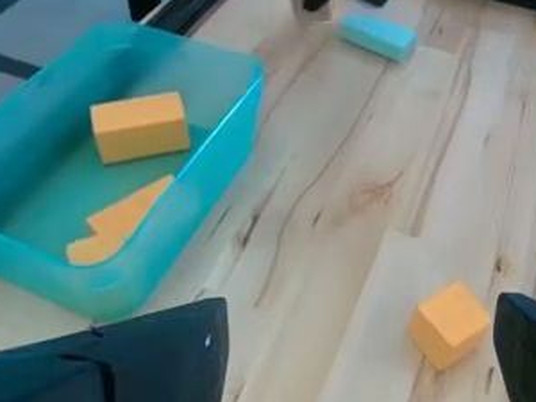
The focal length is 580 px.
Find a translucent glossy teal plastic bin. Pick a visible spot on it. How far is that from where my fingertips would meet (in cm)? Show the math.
Where the fingertips would meet: pixel (363, 323), depth ≈ 11.0 cm
Translucent glossy teal plastic bin: pixel (0, 201), depth ≈ 35.0 cm
Forward = object depth - fingertip depth = 35.0 - 11.0 = 24.0 cm
Right of the fingertips ≈ -19.8 cm
Down from the fingertips ≈ -3.2 cm
Total distance = √(forward² + right² + down²) = √(24.0² + (-19.8)² + (-3.2)²) = 31.3 cm
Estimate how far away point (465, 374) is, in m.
0.31
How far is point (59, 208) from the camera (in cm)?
37.1
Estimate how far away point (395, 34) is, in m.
0.49
